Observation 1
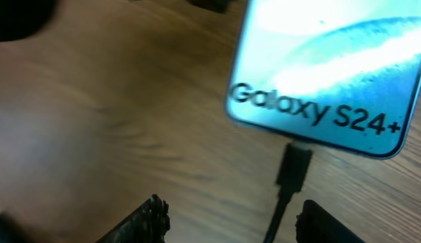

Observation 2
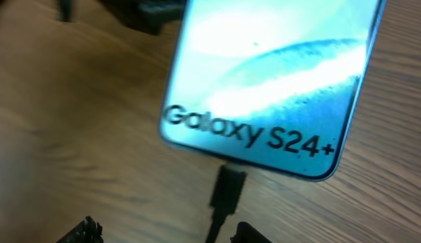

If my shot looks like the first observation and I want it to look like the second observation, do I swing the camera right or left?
right
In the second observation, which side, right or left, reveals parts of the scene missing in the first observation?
right
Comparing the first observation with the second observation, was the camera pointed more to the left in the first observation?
yes
